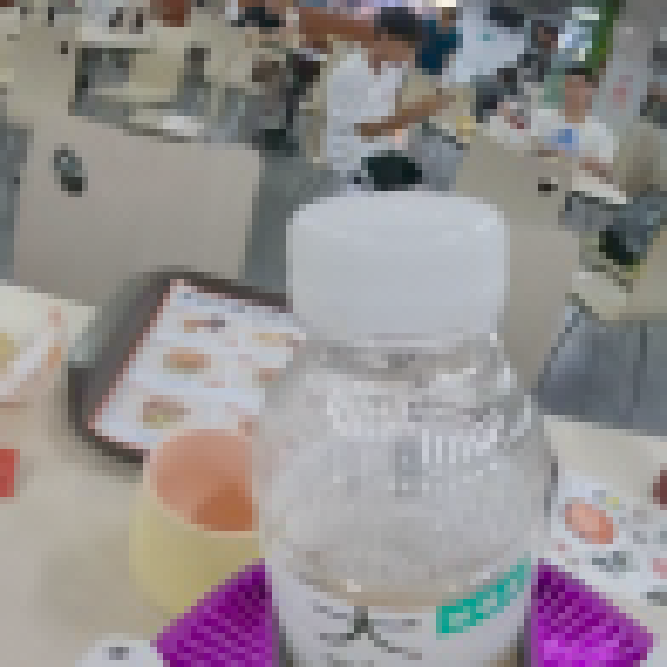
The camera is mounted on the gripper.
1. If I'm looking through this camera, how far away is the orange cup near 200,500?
About 36.2 centimeters.
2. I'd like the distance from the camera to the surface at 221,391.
About 51.6 centimeters.
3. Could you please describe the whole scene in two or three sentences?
A clear plastic bottle with a white cap stands in the foreground on a pale table, with purple ribbed gripper fingers at the bottom of the view. Behind it are a yellow cup with an orange inside and a dark tray lined with a paper showing pictures of food. The blurry background looks like a dining area with beige chairs and a few people sitting at tables.
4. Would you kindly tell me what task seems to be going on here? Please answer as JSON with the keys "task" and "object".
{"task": "grasping or handling a bottle at a table", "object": "clear plastic bottle with a white cap"}
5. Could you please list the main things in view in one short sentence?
I can see a capped bottle, a cup, a tray with a printed paper, purple gripper fingers, a table, chairs and some people.
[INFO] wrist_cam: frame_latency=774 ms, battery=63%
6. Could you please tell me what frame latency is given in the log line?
The frame latency is 774 ms.
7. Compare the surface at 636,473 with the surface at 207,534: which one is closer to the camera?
The surface at 207,534.
